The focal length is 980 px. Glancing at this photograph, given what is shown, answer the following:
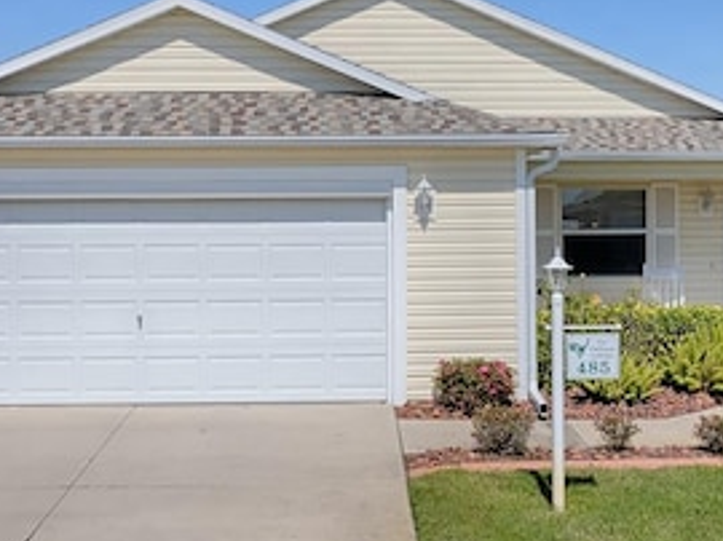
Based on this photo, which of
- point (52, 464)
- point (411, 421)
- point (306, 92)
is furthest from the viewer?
point (306, 92)

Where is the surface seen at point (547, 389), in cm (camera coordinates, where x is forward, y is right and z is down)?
(1111, 211, 133)

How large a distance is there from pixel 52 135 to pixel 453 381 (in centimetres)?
511

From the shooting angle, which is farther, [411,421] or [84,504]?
[411,421]

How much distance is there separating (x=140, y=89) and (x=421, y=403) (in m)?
5.42

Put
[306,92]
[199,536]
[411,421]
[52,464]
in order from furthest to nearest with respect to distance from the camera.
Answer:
[306,92]
[411,421]
[52,464]
[199,536]

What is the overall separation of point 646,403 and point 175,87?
6999 mm

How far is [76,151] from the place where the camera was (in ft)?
35.3

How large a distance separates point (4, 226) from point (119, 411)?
2443 mm

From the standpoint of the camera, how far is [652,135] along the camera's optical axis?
47.9 ft

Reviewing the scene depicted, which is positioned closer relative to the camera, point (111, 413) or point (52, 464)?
point (52, 464)

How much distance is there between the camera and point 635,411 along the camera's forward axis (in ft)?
35.1

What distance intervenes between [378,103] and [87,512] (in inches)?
259

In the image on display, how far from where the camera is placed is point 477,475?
8228 millimetres

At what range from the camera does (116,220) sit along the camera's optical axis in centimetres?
1094

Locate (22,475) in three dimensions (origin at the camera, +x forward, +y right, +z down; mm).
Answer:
(8380, -2820, 1689)

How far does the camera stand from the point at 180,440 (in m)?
9.42

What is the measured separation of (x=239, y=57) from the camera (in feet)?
41.3

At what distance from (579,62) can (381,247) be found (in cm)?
664

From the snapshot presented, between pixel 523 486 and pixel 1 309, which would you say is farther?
pixel 1 309

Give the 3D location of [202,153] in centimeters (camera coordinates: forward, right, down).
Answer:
(1078, -176, -130)

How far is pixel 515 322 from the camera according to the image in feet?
36.2

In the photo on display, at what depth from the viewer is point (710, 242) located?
14840mm
